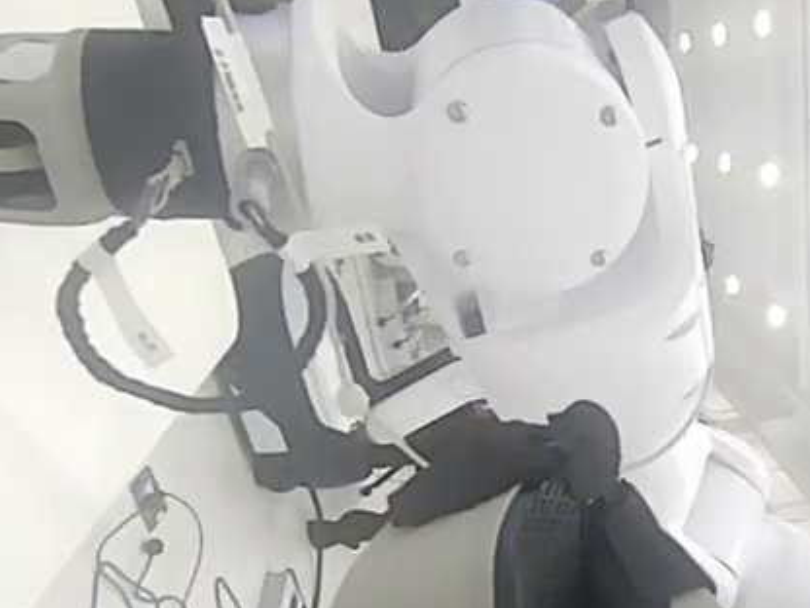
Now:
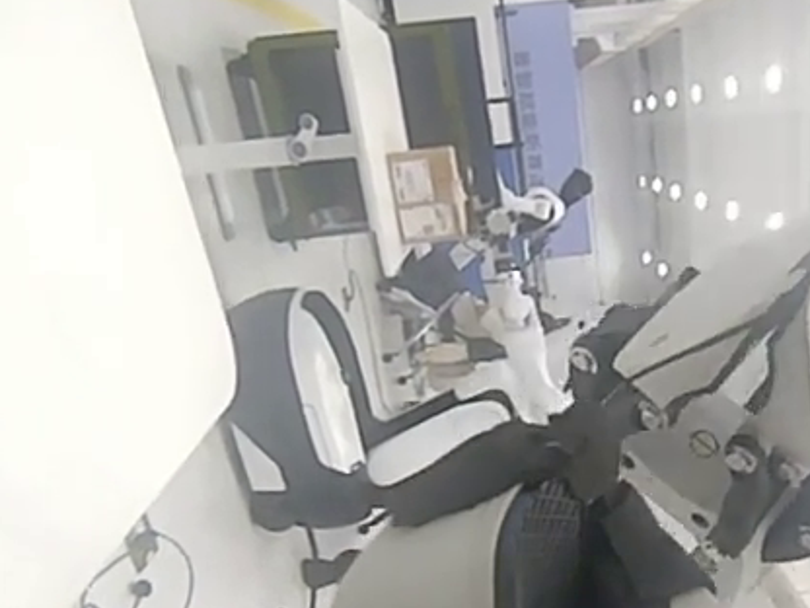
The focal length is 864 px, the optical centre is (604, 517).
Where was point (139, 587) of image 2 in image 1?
[151, 545]
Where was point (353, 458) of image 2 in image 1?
[352, 418]
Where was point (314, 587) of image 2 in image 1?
[320, 547]
